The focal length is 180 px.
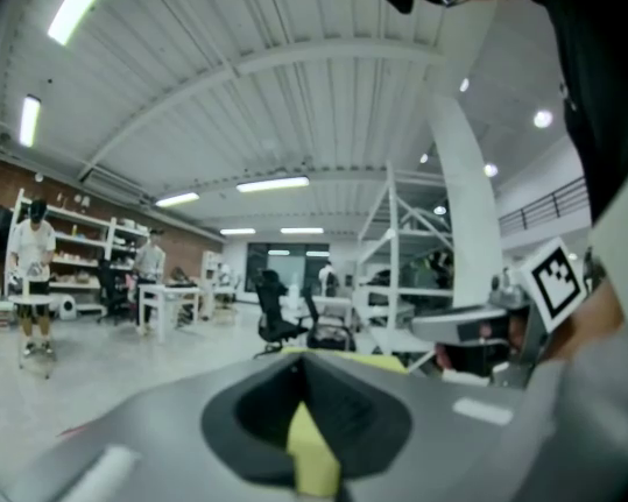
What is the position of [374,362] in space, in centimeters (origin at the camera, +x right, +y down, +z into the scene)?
(30.6, 53.9, 74.0)

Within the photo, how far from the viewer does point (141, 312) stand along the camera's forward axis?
175.6cm

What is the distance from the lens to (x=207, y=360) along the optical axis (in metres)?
1.647

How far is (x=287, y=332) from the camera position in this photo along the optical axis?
1.820 meters

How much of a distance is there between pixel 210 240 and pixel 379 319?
5.869 m

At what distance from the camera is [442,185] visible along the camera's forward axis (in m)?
1.249

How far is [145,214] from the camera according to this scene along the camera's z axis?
334.9 centimetres

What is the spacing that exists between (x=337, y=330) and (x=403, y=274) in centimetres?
87.7

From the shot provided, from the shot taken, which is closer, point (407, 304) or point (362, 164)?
point (407, 304)

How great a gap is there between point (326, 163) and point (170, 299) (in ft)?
10.488

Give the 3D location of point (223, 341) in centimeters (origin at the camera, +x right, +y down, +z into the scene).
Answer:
(-140.7, 140.9, 229.6)

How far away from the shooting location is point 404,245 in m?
1.591

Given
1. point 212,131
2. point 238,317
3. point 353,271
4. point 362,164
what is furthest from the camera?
point 353,271

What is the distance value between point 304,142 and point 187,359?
10.531ft

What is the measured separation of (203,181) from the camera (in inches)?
120.51

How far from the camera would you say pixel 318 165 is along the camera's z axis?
278.9cm

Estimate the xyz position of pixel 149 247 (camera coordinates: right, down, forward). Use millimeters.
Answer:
(-2555, -109, 2092)

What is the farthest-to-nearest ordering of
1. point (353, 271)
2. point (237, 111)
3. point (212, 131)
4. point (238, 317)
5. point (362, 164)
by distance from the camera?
1. point (353, 271)
2. point (238, 317)
3. point (362, 164)
4. point (212, 131)
5. point (237, 111)

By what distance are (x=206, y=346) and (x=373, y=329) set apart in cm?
224.7

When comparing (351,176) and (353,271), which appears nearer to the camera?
(351,176)

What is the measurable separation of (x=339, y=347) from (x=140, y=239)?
189.62 inches

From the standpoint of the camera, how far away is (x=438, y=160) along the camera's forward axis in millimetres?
2260

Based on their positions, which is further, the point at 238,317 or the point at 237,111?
the point at 238,317
